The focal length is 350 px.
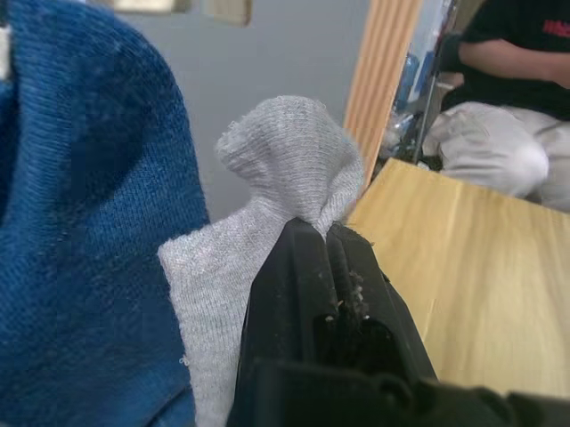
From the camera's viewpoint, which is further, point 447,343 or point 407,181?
point 407,181

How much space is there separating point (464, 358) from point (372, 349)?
0.752ft

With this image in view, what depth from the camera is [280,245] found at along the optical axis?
0.272 feet

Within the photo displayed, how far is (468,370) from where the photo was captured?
0.782 ft

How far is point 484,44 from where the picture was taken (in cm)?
89.3

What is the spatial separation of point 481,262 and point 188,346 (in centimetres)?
30.5

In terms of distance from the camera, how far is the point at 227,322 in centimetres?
9.4

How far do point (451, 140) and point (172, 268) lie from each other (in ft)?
3.313

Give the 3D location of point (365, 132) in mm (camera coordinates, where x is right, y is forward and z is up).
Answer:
(92, 406, 94)

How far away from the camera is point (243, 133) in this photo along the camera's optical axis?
0.098m

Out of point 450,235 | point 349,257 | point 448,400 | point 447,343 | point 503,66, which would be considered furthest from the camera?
point 503,66

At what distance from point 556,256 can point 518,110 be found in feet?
2.447

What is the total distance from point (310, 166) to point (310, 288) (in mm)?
41

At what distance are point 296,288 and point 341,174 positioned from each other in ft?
0.165

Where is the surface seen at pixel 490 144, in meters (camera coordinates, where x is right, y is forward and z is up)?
(0.519, 0.883, 0.176)

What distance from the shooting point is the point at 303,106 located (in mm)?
95

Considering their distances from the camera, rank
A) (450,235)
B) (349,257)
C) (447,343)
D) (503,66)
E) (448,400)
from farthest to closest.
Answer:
(503,66)
(450,235)
(447,343)
(349,257)
(448,400)

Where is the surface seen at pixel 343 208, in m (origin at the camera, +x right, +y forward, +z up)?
(0.017, 0.102, 0.001)

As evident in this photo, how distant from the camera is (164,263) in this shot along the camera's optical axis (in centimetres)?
10.1

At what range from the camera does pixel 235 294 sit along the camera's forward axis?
0.098 metres

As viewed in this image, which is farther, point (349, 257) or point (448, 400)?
point (349, 257)

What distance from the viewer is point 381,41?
0.346 meters

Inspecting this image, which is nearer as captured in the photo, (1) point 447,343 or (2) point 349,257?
(2) point 349,257
